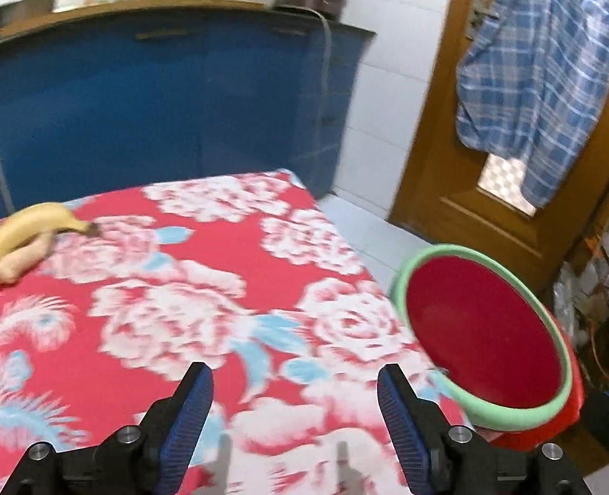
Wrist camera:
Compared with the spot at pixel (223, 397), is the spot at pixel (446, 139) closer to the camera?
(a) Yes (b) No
b

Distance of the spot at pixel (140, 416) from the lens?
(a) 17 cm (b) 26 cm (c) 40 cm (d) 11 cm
a

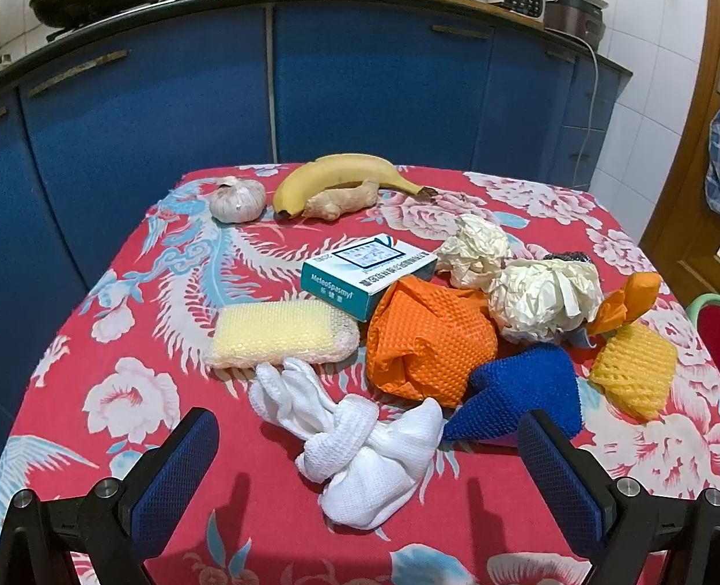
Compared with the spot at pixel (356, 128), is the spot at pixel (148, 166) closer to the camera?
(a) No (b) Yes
b

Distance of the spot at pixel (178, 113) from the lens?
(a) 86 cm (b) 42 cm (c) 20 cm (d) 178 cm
b

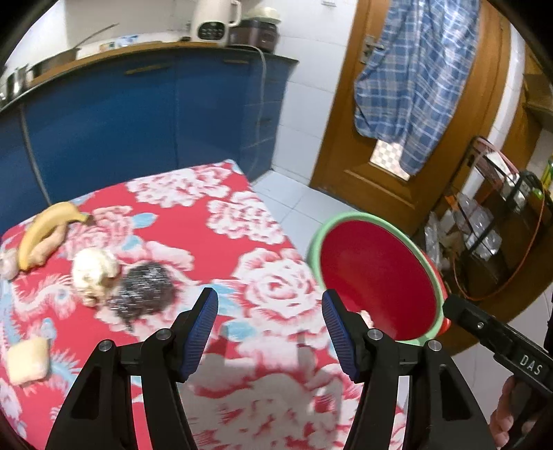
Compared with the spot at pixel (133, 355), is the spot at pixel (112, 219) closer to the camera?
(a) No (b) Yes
a

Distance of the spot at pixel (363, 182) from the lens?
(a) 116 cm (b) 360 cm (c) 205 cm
a

